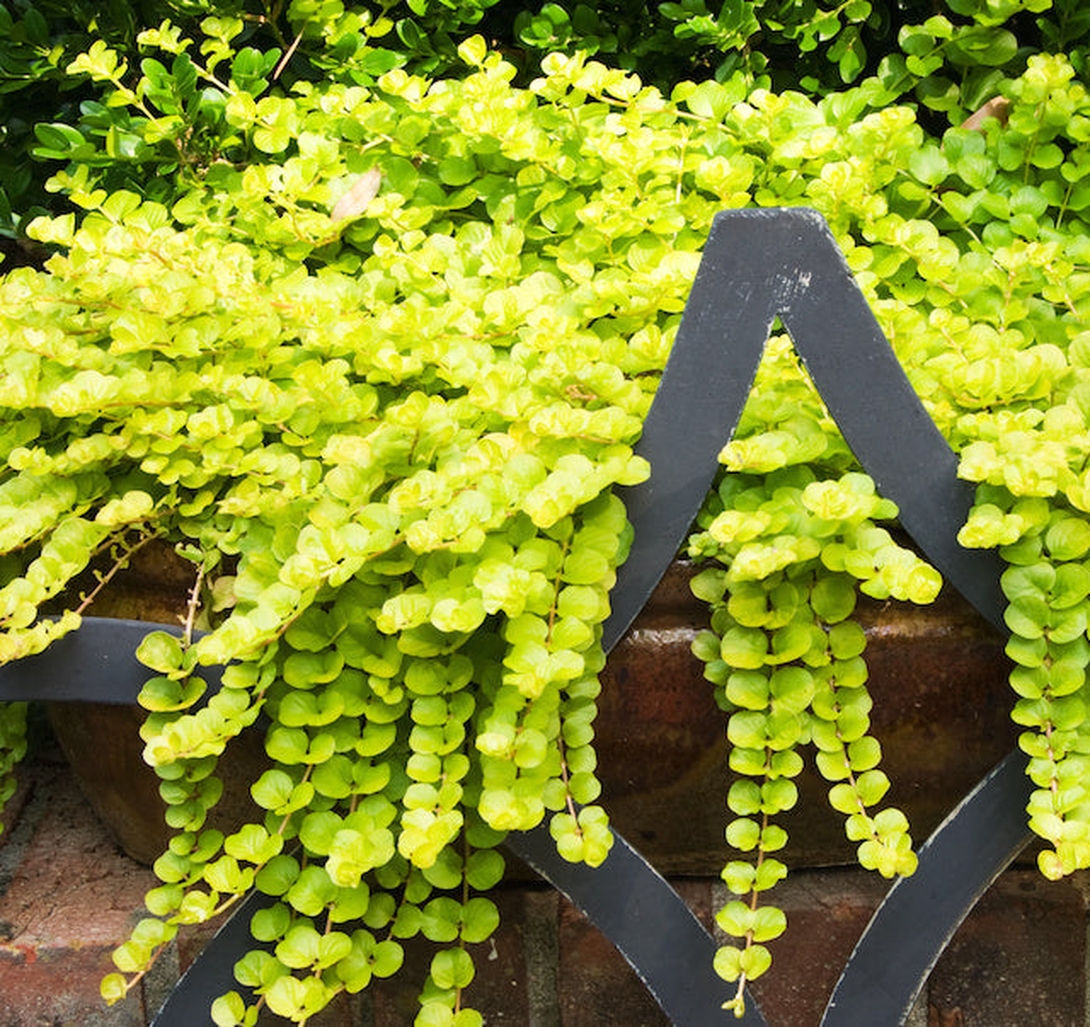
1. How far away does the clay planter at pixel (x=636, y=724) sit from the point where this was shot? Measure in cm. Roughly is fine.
Depth: 62 cm.
